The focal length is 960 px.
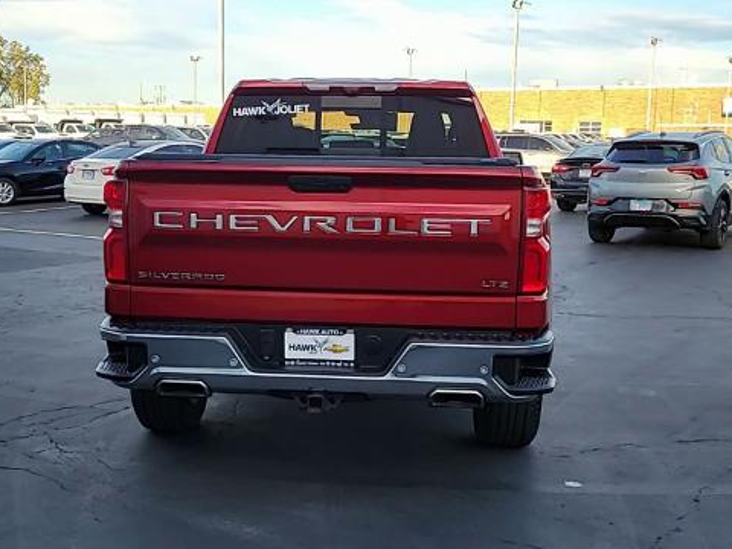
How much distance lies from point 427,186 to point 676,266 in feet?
31.0

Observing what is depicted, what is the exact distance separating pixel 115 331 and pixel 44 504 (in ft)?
2.82

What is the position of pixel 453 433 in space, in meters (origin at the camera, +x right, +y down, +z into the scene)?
(0.51, 0.93, 5.61)

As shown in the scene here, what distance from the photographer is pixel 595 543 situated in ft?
13.6

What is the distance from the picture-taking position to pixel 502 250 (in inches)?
169

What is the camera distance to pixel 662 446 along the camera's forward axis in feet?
17.9

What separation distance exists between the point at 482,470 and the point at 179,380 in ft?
5.43

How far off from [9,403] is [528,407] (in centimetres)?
326

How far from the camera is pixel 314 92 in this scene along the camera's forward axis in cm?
600

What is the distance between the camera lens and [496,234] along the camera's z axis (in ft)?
14.0

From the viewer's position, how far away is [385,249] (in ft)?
14.1

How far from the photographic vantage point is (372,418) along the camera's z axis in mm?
5891

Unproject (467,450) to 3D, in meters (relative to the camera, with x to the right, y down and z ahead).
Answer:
(0.56, 0.97, 5.31)

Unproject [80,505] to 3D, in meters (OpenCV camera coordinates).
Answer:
(-1.33, 1.07, 4.40)

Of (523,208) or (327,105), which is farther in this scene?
(327,105)

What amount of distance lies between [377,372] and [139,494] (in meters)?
1.29

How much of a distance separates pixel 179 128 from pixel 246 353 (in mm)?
35204

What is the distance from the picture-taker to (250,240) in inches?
171

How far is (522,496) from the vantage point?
466 centimetres

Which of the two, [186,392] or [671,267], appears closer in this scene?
[186,392]

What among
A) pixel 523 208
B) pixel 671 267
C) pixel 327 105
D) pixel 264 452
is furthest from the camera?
pixel 671 267

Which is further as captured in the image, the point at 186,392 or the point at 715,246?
the point at 715,246

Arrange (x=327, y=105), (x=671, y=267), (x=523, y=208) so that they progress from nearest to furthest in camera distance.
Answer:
(x=523, y=208)
(x=327, y=105)
(x=671, y=267)
